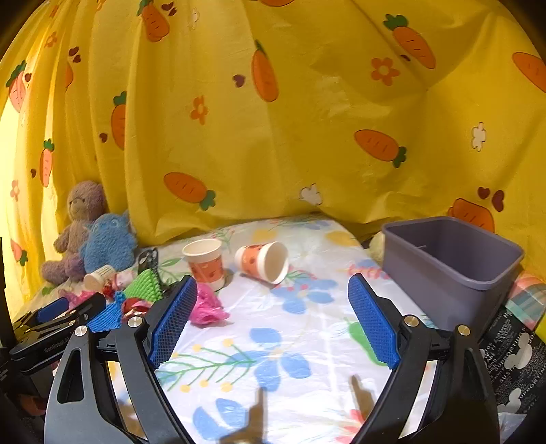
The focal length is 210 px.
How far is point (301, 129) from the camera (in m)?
0.463
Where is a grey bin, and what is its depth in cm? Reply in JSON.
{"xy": [446, 282], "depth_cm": 17.5}
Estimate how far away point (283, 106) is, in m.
0.419
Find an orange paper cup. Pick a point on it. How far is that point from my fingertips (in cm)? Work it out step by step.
Where the fingertips would meet: pixel (273, 281), depth ≈ 12.9 cm
Orange paper cup: pixel (264, 261), depth ≈ 32.9 cm
Forward = object depth − fingertip depth = 32.9 − 12.9 = 20.0 cm
Right of the fingertips ≈ -1.2 cm
Down from the fingertips ≈ 2.3 cm
Straight-line distance = √(forward² + right² + down²) = √(20.0² + (-1.2)² + 2.3²) = 20.2 cm
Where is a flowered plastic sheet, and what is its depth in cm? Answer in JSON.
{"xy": [294, 340], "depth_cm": 23.5}
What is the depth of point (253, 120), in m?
0.417
